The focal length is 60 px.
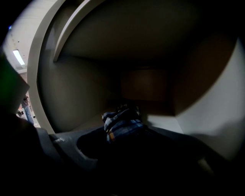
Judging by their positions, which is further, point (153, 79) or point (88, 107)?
point (153, 79)

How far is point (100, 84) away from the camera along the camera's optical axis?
236 mm

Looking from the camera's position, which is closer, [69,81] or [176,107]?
[69,81]

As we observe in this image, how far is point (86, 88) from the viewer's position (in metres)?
0.174

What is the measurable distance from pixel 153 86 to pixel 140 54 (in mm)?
226

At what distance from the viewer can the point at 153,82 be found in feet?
1.055

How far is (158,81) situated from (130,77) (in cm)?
18.1

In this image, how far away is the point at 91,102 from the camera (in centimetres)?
19.9

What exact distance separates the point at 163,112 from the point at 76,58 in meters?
0.360

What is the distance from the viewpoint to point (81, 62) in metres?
0.143

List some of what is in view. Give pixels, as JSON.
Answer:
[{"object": "folded dark plaid umbrella", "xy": [122, 126]}]

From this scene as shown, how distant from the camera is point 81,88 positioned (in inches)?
6.27

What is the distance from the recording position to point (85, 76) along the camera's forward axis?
0.550 feet

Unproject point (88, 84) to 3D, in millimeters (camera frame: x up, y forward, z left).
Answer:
(45, 182, 119)

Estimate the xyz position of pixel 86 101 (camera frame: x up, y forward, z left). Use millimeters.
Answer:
(-15, 178, 126)

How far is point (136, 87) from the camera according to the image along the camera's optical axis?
1.214 ft

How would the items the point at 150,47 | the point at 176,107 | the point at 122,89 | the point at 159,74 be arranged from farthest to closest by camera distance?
the point at 122,89 > the point at 159,74 > the point at 176,107 > the point at 150,47

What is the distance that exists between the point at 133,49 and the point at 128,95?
1.020ft
